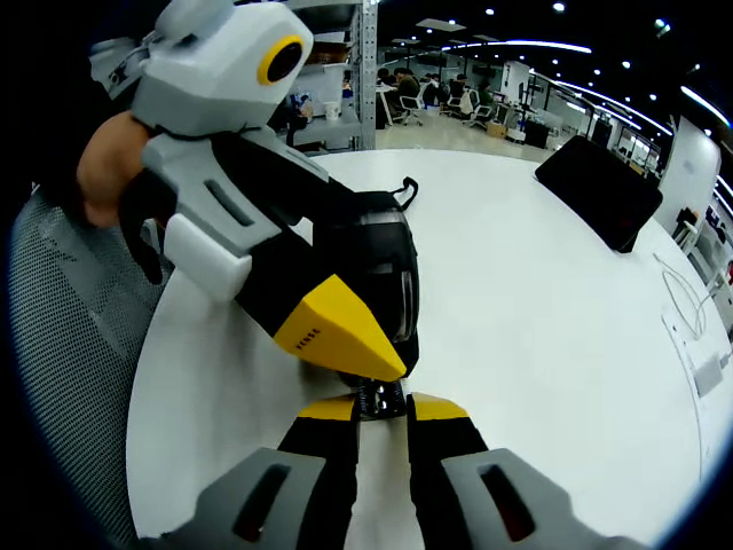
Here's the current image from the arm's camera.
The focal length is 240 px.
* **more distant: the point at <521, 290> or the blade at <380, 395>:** the point at <521, 290>
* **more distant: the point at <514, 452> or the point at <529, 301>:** the point at <529, 301>
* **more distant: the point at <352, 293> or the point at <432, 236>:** the point at <432, 236>
